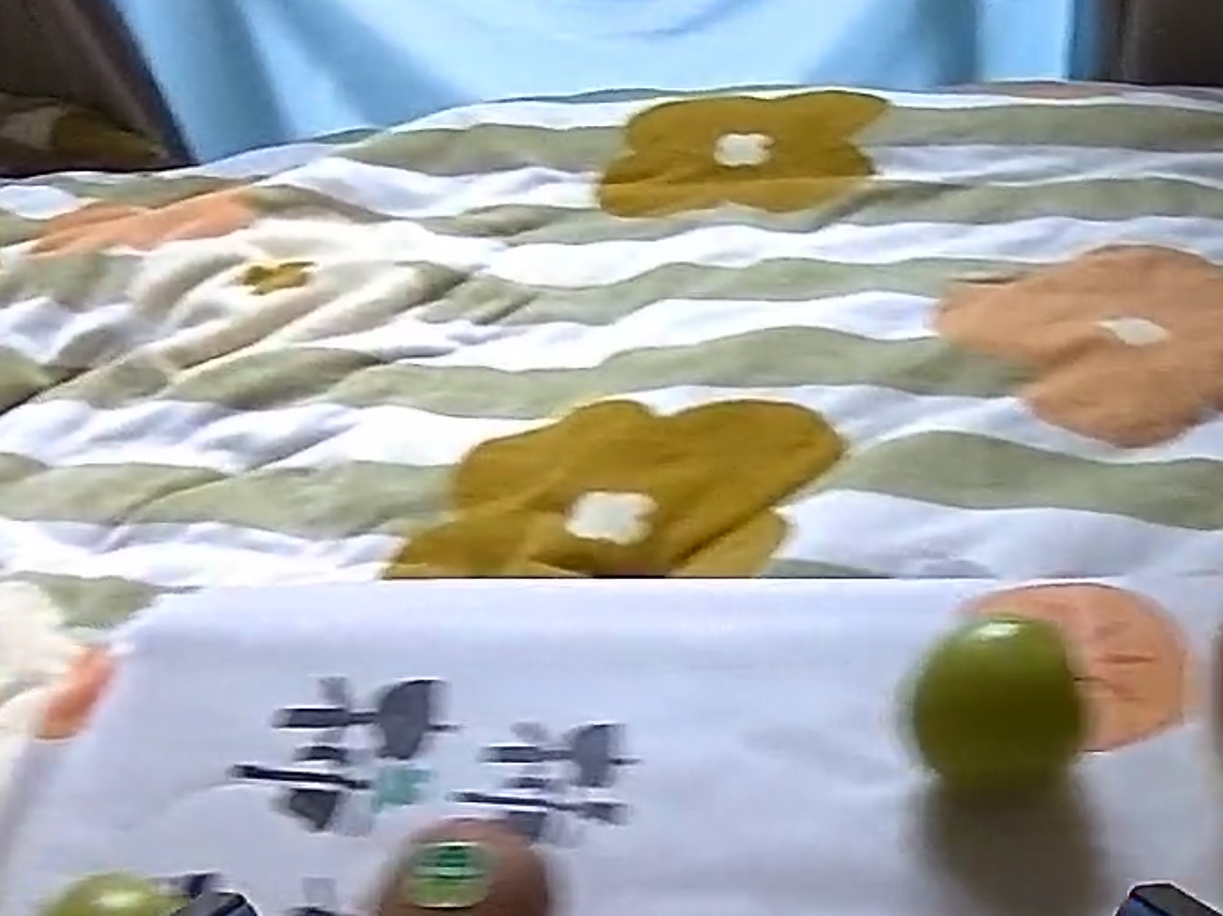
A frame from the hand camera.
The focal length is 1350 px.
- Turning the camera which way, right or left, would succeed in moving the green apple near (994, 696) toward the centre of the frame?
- right
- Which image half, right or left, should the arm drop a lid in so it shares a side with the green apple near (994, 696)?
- right
